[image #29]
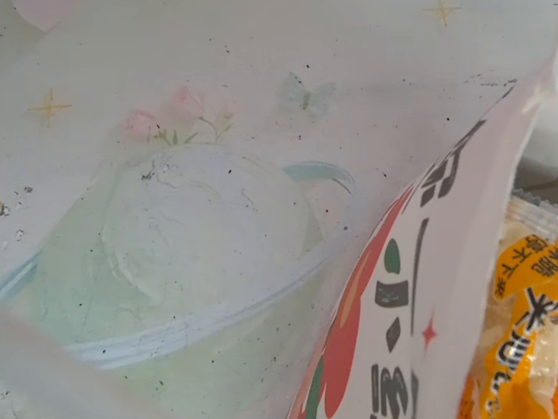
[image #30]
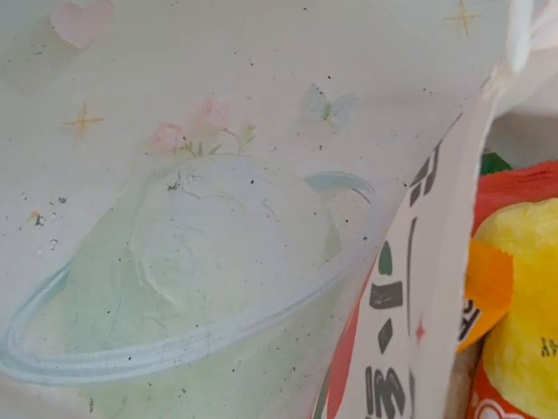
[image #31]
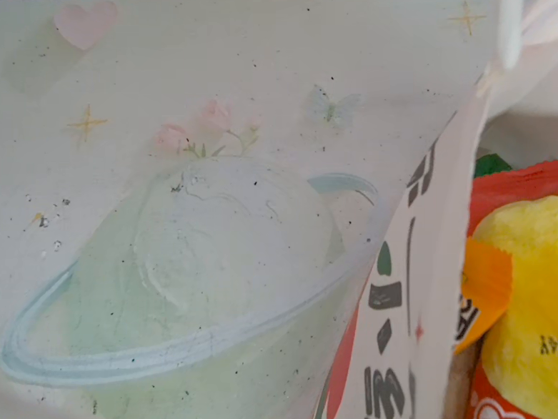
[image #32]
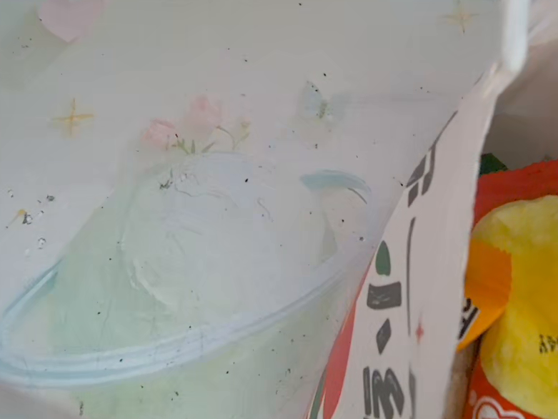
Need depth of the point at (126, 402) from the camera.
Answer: It's 36.3 cm away.
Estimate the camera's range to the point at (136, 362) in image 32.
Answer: Close to 37.0 cm.
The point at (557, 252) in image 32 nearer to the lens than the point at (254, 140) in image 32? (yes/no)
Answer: Yes
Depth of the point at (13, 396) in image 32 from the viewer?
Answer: I'd estimate 37.9 cm.
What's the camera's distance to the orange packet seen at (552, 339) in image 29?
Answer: Approximately 13.0 cm.
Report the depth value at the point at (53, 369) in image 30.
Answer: The point at (53, 369) in image 30 sits about 38.9 cm away.
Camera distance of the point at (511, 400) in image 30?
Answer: Its depth is about 11.4 cm.
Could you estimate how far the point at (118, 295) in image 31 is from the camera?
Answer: It's roughly 39.5 cm from the lens.
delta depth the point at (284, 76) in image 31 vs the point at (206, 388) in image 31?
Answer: Approximately 6.1 cm.
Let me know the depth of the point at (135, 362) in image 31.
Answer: The camera is 37.8 cm from the point at (135, 362) in image 31.
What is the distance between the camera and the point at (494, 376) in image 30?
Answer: Roughly 11.6 cm from the viewpoint.
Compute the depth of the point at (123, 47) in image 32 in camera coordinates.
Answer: The depth is 45.0 cm.
